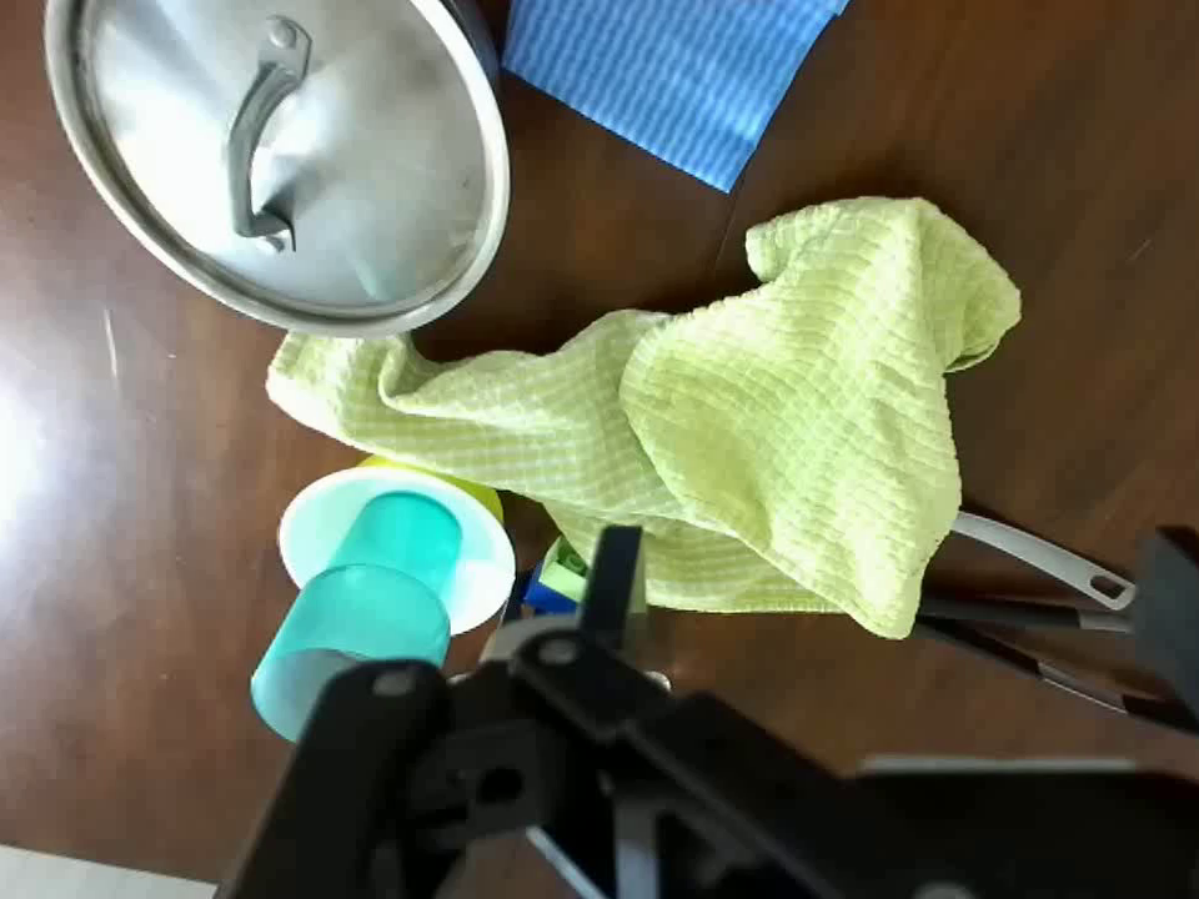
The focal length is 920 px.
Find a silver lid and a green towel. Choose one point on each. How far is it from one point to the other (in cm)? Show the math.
Silver lid: at (285, 129), depth ≈ 39.7 cm
Green towel: at (730, 426), depth ≈ 52.3 cm
Offset in the image plane ≈ 23.0 cm
Depth offset = 52.3 − 39.7 = 12.6 cm
Straight-line distance = √(offset in the image plane² + depth offset²) = √(23.0² + 12.6²) = 26.2 cm
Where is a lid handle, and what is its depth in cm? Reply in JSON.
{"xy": [285, 45], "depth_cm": 36.3}
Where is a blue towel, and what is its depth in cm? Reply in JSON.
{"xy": [673, 70], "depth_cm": 44.8}
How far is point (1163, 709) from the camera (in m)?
0.70
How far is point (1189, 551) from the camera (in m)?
0.14
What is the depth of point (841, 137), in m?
0.47
